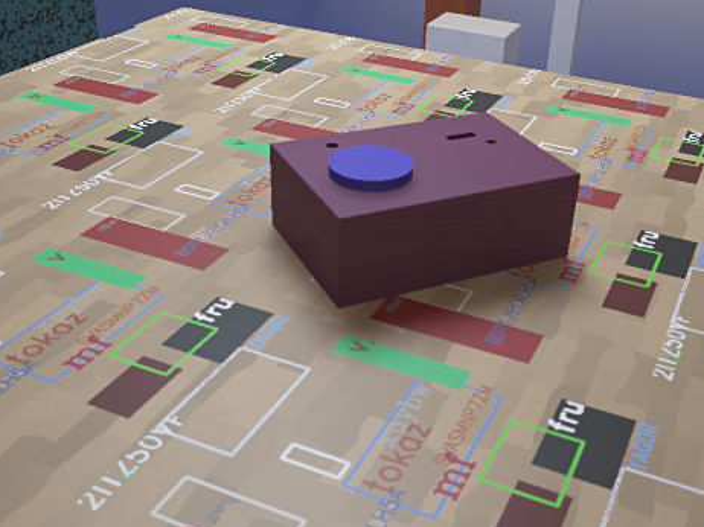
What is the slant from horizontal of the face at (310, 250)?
90 degrees
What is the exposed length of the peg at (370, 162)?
0.6cm
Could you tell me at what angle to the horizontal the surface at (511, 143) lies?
0 degrees
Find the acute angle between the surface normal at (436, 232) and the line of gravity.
90 degrees
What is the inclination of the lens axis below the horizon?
30 degrees
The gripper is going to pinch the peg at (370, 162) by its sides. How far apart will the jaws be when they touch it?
4.3cm
